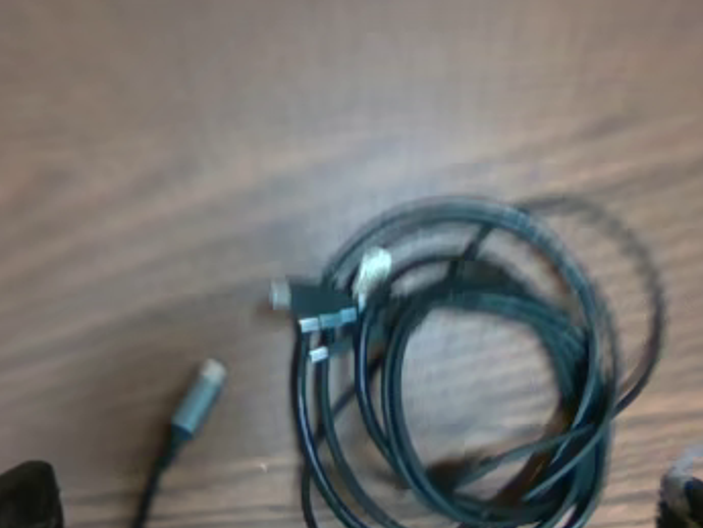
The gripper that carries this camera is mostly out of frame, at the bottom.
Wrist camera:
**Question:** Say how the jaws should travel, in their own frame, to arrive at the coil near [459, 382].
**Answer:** 37 mm to the right, 85 mm down, 149 mm forward

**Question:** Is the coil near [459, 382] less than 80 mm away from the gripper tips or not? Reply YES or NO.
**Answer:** NO

